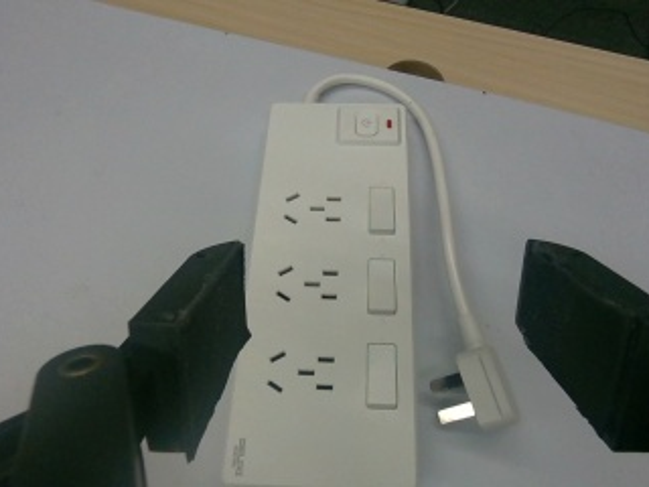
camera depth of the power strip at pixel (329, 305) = 22.1 centimeters
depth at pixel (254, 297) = 22.5 centimeters
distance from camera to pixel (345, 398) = 20.1 centimeters
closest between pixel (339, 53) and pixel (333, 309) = pixel (333, 309)
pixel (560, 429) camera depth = 21.1 centimeters
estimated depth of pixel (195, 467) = 21.5 centimeters
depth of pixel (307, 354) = 21.1 centimeters
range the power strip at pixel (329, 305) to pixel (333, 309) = 0.3 centimeters
